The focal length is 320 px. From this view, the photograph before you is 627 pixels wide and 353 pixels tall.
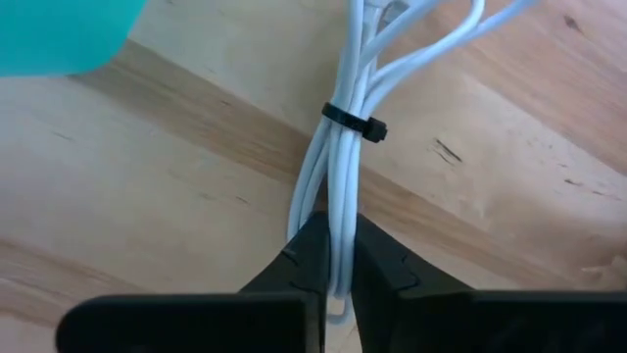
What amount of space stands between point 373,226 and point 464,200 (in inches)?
1.81

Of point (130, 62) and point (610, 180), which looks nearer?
point (130, 62)

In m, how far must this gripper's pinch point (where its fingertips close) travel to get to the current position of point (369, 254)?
0.034

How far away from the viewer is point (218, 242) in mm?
110

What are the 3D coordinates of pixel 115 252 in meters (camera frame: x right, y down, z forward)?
(-0.066, 0.026, 0.106)

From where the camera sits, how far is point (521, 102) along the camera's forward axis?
11.2cm

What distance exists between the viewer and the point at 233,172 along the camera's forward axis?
106 mm

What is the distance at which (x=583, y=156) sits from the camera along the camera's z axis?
11.9 cm

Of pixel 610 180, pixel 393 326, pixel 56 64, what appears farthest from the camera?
pixel 610 180

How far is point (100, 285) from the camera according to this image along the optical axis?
0.352 ft

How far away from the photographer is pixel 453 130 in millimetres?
111

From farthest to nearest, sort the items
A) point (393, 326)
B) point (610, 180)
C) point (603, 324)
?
point (610, 180), point (393, 326), point (603, 324)

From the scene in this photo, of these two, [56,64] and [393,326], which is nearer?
[393,326]

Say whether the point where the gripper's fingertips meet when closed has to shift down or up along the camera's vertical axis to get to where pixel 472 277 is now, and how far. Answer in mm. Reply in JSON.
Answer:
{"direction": "down", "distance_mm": 21}

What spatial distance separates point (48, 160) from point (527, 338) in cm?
12.6

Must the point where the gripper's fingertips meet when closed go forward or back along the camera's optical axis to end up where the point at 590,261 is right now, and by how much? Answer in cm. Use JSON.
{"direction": "forward", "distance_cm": 1.9}

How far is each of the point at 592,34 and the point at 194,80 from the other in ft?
0.450

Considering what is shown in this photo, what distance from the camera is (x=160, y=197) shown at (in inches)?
4.13

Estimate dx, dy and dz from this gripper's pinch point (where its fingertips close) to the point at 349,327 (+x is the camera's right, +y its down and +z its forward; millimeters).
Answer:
(4, 39, 11)

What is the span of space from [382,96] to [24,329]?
14.3 cm

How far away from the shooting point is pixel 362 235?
86 mm

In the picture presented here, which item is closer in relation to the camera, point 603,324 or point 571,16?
point 603,324

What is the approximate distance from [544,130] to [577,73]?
0.075ft

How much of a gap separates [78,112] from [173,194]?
0.037 meters

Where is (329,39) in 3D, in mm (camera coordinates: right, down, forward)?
(6, -43, 101)

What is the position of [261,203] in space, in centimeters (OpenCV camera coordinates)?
(-1.7, 1.0, 10.9)

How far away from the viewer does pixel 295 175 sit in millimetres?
108
